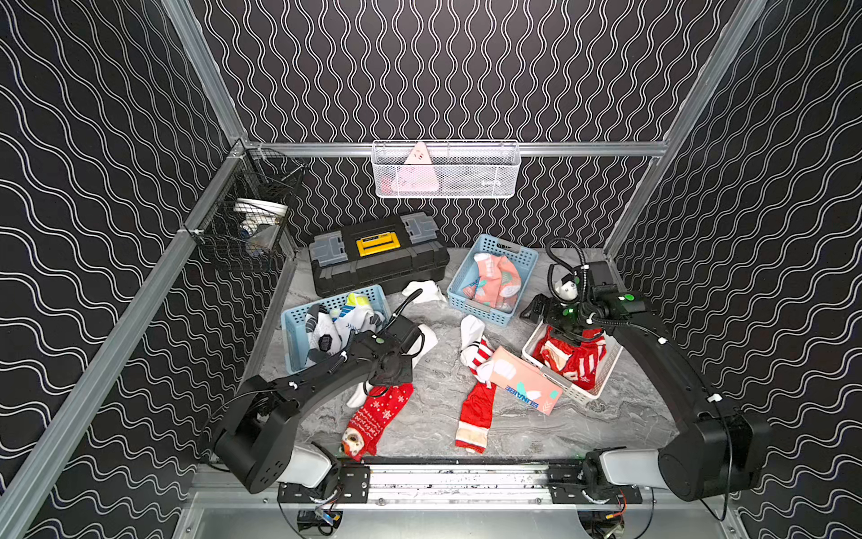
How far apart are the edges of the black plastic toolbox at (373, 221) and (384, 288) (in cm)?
21.1
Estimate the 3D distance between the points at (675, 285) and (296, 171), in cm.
109.7
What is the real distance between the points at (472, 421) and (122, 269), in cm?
78.2
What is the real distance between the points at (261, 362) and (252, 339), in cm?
10.0
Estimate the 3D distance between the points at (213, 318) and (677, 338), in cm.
123.3
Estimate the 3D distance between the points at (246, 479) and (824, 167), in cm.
100.2
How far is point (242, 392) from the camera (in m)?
0.449
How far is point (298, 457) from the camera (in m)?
0.542
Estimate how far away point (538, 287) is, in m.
1.126
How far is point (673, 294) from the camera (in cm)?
92.5
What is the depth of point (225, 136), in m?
0.899
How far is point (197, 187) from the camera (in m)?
0.781
